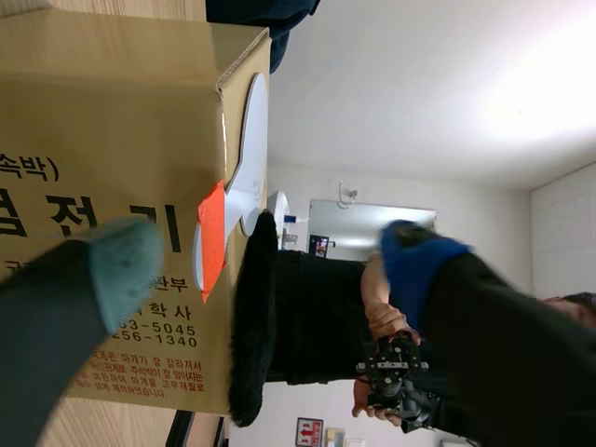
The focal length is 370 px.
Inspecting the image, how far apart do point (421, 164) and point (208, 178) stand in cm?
227.7

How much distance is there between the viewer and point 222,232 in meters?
0.108

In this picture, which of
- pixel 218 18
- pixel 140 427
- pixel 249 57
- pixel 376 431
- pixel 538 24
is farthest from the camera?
pixel 376 431

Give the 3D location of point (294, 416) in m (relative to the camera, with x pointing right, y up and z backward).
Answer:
(-0.057, -1.237, -2.289)

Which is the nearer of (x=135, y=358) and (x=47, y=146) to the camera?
(x=47, y=146)

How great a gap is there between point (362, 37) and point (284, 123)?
748mm

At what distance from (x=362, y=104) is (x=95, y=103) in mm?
1662

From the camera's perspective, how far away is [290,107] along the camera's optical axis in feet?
5.745

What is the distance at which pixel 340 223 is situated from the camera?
103.72 inches

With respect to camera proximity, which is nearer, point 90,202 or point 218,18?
point 90,202

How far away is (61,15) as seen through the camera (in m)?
0.160

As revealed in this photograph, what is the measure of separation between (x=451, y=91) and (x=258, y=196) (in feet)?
5.036

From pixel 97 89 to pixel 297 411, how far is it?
2.519 metres

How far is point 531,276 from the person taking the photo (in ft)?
7.743

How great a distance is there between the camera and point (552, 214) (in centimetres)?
219.1

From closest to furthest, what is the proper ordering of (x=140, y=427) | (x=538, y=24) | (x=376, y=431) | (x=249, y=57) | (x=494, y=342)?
(x=494, y=342) → (x=249, y=57) → (x=140, y=427) → (x=538, y=24) → (x=376, y=431)

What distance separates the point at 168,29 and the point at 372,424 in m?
2.544

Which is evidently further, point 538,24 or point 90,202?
point 538,24

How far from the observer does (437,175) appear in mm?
2373

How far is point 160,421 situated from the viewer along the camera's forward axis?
1.209ft

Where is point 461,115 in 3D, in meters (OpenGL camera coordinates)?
(0.714, 0.478, -1.639)

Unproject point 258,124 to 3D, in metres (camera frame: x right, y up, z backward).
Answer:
(-0.019, 0.040, -0.151)

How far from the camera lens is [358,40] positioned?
125.2 cm
